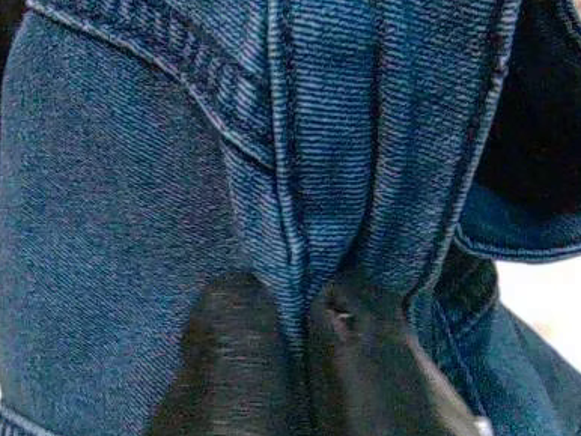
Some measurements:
deeper of the surface at (26,124) and the surface at (267,104): surface at (26,124)
sensor-to-surface at (83,295) distance (millimeters): 117
viewer distance to the surface at (315,342) (millimeters): 80
the surface at (26,124) distance from the surface at (315,342) (millimeters): 77
camera range to the surface at (348,283) (millimeters): 89
sensor-to-surface at (340,248) distance (millimeters): 93
distance camera to the surface at (470,17) (millimeters): 90
range the surface at (340,248) to the surface at (267,104) (millimeters): 24
